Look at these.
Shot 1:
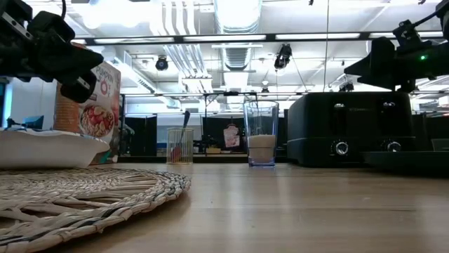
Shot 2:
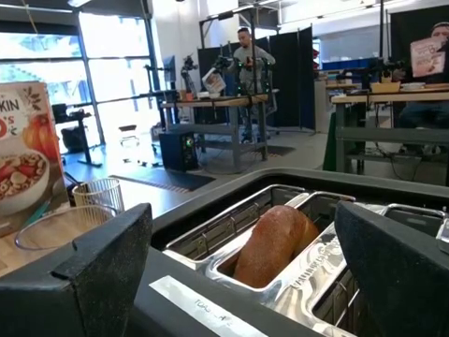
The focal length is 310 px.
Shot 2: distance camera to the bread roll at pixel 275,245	18.8 cm
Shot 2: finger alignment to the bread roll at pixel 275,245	Right by 2.2 cm / down by 5.5 cm
